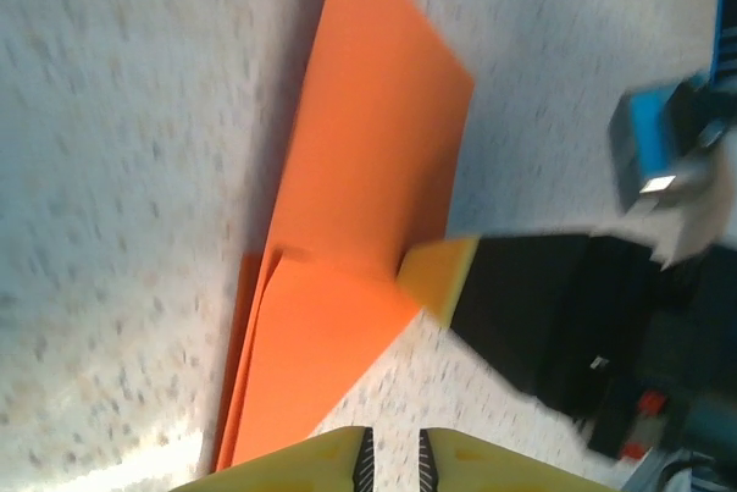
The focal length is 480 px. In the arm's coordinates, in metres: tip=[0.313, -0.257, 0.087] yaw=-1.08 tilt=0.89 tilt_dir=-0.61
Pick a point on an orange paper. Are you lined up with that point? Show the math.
Orange paper: pixel (326, 319)
Spot straight below the gripper: (217, 369)
Gap right in the image ~ 0.041 m
Gap up in the image ~ 0.010 m
Image right, in the arm's axes = (cos(yaw), sin(yaw)) = (cos(-1.08), sin(-1.08)) = (0.471, -0.882)
Image up, in the arm's axes = (-sin(yaw), cos(yaw)) = (0.882, 0.471)
Move = gap right * image right + gap up * image up = 0.041 * (0.471, -0.882) + 0.010 * (0.882, 0.471) = (0.028, -0.031) m
Target = tip + move = (0.313, -0.257) + (0.028, -0.031) = (0.341, -0.288) m
Distance to move = sqrt(0.028**2 + (-0.031)**2) = 0.042 m
Lined up (within 0.02 m)? 0.042 >= 0.02, so no
